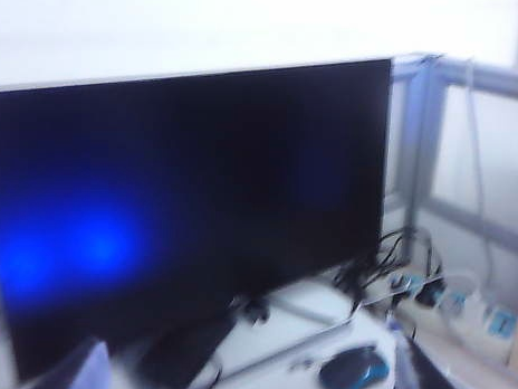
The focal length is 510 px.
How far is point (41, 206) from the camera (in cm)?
51.3
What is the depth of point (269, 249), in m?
0.704
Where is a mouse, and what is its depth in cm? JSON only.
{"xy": [355, 369], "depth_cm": 66.9}
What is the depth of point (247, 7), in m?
0.753
